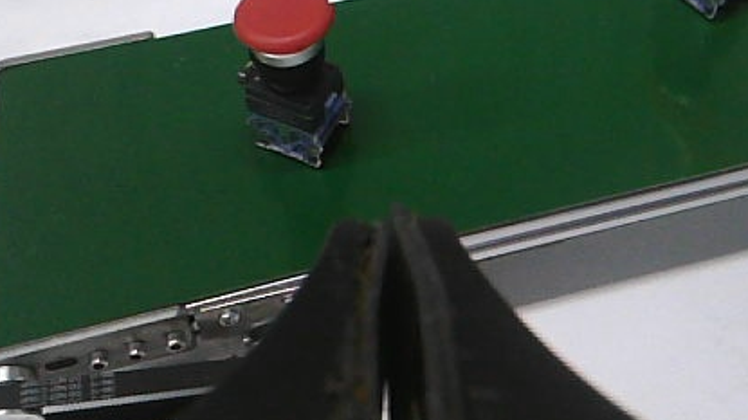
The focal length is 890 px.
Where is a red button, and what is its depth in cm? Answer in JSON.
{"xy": [283, 17], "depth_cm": 32.9}
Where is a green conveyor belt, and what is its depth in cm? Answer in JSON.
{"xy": [532, 89], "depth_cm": 40.4}
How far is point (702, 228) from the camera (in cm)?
39.7
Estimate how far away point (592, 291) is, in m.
0.414
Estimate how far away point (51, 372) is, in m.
0.331
